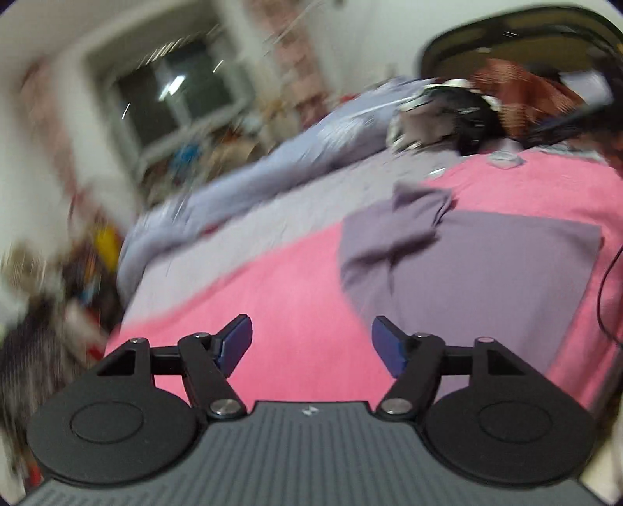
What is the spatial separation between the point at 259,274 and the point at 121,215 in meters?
2.205

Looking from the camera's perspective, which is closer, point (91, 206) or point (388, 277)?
point (388, 277)

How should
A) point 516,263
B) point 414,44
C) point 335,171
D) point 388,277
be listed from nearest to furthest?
point 516,263
point 388,277
point 335,171
point 414,44

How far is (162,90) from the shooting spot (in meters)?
2.570

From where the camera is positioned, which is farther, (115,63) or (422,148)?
(115,63)

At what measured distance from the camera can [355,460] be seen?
44mm

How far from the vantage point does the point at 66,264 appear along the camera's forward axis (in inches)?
57.00

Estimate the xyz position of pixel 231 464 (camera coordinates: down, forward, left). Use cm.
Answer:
(3.9, 4.2, 1.5)

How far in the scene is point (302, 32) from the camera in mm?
2035

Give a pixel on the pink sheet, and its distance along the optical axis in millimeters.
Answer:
(296,296), 481 millimeters

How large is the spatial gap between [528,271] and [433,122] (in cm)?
91.1

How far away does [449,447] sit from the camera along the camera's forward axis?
0.144 feet

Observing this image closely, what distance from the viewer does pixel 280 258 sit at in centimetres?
64.6

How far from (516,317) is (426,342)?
0.757 feet

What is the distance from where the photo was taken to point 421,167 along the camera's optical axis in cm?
86.8

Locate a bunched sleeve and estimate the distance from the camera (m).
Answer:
[420,210], 0.524 m

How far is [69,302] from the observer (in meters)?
1.292

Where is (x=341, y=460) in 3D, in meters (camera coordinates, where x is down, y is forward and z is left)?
(0.039, 0.044, -0.005)

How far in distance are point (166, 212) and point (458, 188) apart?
1056mm
